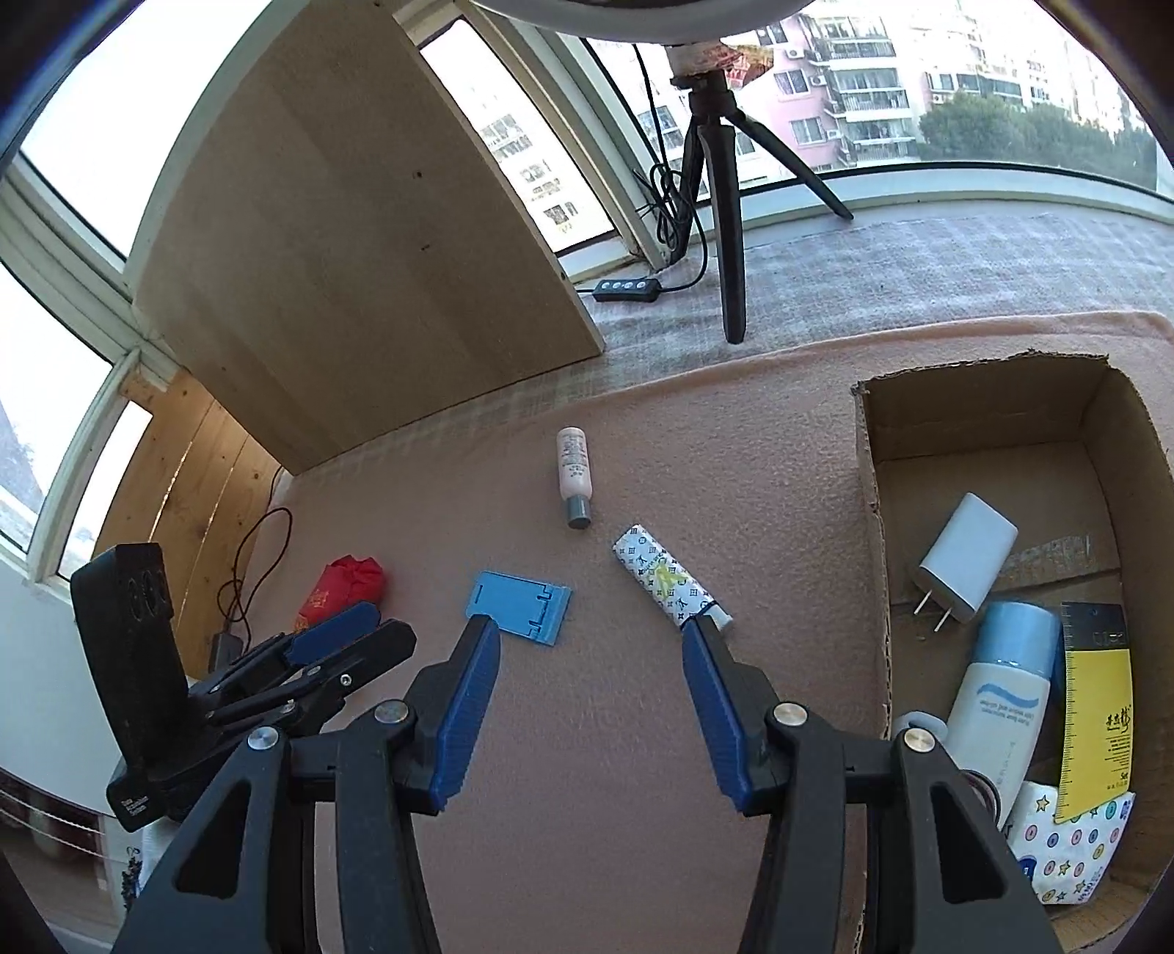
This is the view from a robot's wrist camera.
Tell me: the box or the blue stand, which is nearer the camera?
box

Hey, how wide's the blue stand? Give it in mm.
38

Could you estimate how far the patterned tube is from the camera? Give it in mm.
236

